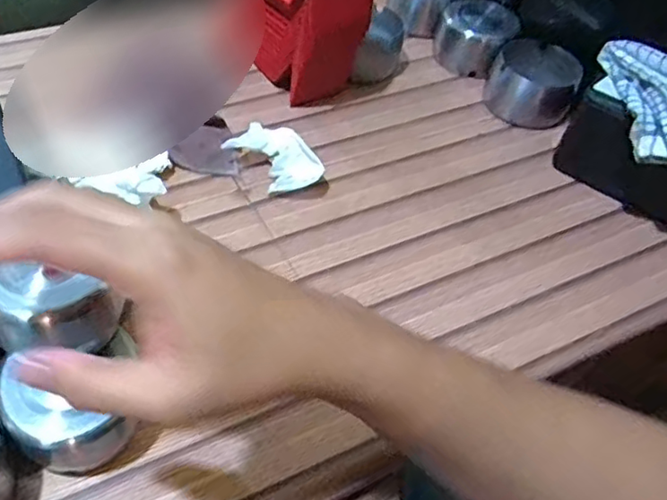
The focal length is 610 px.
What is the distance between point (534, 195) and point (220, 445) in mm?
361

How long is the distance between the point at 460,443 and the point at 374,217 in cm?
25.3

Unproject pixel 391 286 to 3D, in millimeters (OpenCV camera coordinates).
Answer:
(41, 27, 472)

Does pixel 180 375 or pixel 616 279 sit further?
pixel 616 279

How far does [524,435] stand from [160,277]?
0.189 m

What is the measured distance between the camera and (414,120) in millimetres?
617

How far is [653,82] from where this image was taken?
1.680ft

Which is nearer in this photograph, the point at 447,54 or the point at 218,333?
the point at 218,333

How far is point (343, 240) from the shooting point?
0.499 meters

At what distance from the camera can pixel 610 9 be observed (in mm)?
615

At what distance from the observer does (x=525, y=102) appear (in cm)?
61.9

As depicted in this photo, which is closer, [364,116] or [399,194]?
[399,194]

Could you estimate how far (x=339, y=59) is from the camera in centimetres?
56.5

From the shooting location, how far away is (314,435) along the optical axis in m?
0.387

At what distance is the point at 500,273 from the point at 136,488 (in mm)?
312

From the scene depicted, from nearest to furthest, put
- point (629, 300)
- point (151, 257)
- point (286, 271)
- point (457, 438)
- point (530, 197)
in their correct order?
1. point (151, 257)
2. point (457, 438)
3. point (286, 271)
4. point (629, 300)
5. point (530, 197)

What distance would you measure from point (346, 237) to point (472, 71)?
0.938 ft

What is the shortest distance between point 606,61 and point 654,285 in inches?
7.67

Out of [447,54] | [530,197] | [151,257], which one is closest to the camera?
[151,257]

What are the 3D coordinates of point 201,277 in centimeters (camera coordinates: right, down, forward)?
(-5.2, 1.0, 23.2)

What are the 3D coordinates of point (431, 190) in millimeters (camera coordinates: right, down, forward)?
(83, -53, 550)

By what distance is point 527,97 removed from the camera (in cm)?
61.5

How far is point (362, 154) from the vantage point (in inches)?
22.78
